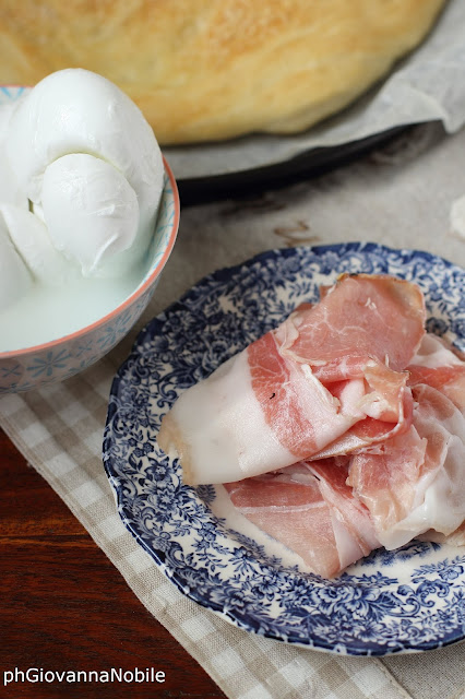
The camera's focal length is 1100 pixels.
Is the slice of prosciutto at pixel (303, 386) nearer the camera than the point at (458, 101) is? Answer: Yes
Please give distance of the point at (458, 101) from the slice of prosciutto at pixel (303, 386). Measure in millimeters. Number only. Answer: 255
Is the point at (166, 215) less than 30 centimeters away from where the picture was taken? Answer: No
